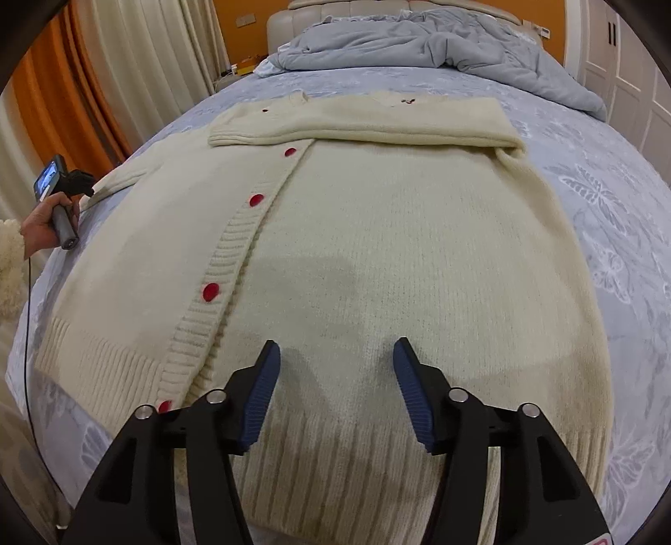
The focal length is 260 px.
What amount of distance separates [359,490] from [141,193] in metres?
0.37

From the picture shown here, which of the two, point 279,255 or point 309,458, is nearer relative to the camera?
point 309,458

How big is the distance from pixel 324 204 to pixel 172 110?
5.399ft

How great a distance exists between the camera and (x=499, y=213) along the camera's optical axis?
6.27 inches

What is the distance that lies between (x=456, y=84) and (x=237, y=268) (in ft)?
2.22

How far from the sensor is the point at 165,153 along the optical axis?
0.33 metres

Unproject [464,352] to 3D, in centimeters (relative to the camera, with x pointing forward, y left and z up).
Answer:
(11.0, -6.1, -3.4)

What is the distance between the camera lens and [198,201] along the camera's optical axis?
0.21 metres

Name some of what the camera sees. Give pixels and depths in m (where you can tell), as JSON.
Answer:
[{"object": "cream knitted cardigan", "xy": [378, 235], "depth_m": 0.158}, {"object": "grey duvet", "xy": [420, 46]}, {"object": "pale blue butterfly-print sheet", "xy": [608, 201]}]

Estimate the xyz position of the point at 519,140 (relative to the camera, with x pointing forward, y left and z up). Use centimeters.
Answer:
(18.6, -18.6, 14.4)

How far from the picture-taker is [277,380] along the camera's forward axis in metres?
0.12

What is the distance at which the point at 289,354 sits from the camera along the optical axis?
12.1 cm

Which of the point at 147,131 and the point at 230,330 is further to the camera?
the point at 147,131

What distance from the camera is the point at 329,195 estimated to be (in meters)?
0.19

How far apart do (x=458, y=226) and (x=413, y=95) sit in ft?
1.10

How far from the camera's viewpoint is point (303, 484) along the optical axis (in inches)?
3.37

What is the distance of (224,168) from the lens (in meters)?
0.24

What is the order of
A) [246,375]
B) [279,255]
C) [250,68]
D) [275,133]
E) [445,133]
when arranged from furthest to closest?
[250,68], [275,133], [445,133], [279,255], [246,375]
